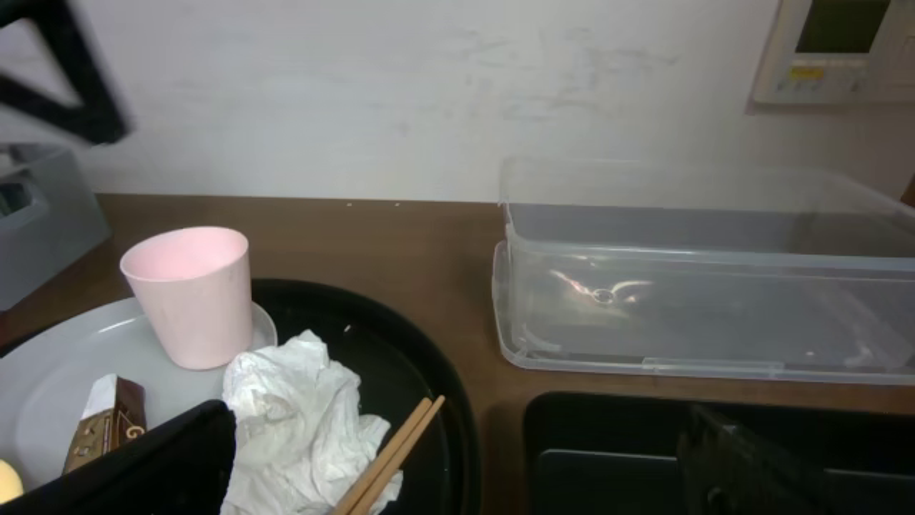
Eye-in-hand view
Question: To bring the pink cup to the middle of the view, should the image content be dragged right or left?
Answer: Right

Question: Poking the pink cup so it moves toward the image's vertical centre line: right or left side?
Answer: Left

